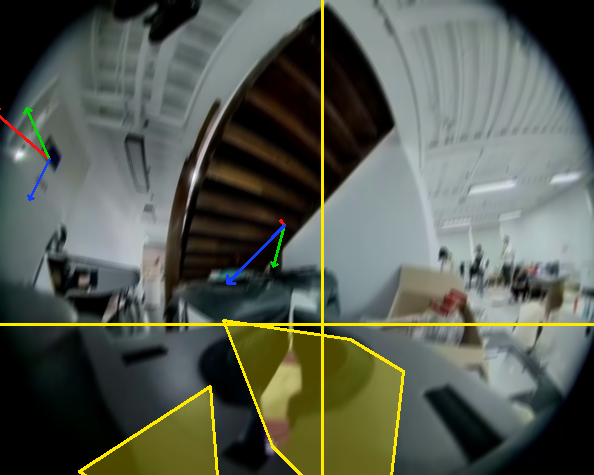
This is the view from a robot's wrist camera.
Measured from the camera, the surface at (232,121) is 71.4 cm away.
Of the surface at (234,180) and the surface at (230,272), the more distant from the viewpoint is the surface at (234,180).
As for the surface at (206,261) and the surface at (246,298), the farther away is the surface at (206,261).
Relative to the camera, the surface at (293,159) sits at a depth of 108.9 cm.
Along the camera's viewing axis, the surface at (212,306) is 43.5 cm out.
